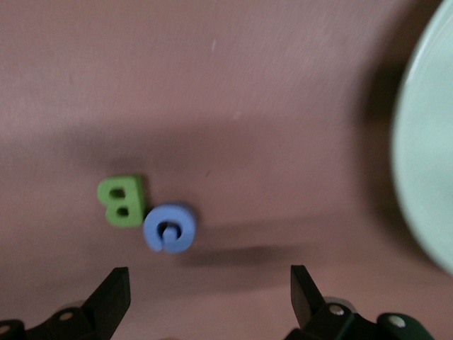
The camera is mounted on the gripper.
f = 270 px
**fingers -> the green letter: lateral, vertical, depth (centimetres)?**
left: 5.5 cm, up: 4.6 cm, forward: 0.9 cm

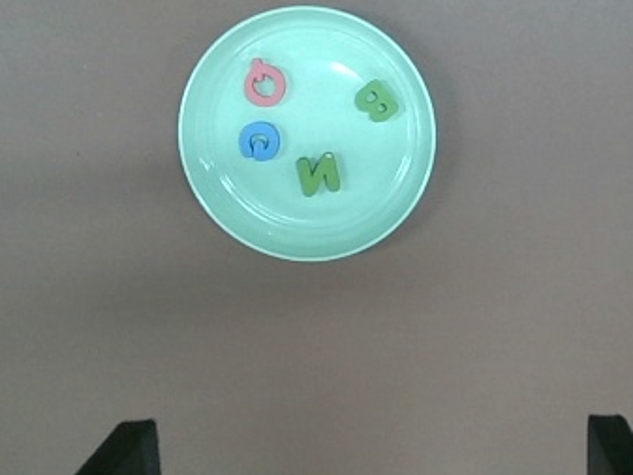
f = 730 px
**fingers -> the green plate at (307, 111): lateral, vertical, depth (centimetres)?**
left: 7.6 cm, up: 5.5 cm, forward: 42.5 cm

